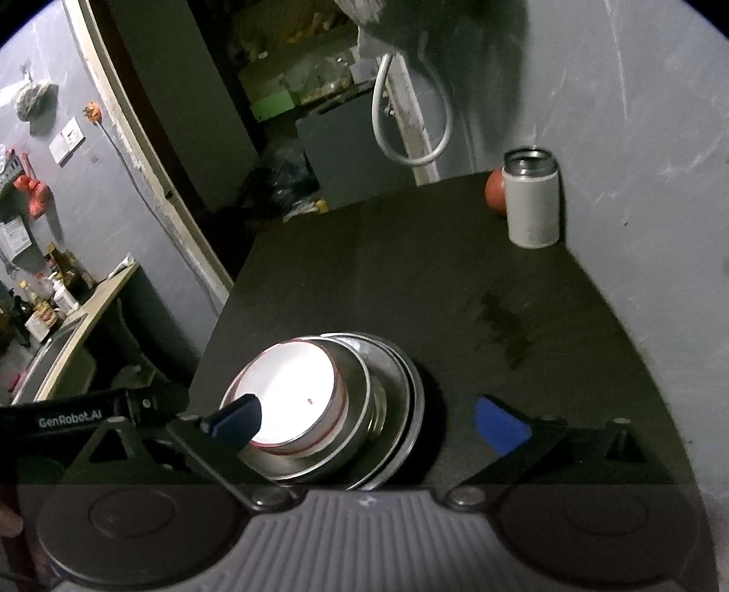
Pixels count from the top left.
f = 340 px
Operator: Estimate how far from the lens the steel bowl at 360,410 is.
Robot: approximately 213 mm
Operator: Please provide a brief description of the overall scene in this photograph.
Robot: A dark tabletop stands against a grey wall, with a white bowl resting in a stack of metal dishware near the front and a white jar beside a reddish round object at the far end. A white looped hose hangs above the far edge, and bottles stand on a counter at the left. Two gripper fingers with blue pads extend into the foreground.
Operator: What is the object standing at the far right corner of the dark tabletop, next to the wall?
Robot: A white jar with a metallic rim
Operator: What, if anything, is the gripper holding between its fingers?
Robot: Nothing; the gripper is open.
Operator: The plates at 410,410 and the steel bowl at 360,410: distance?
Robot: approximately 43 mm
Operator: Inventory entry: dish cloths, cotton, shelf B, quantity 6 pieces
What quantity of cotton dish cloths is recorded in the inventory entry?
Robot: 6 pieces
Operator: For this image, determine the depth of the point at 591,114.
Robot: approximately 204 mm
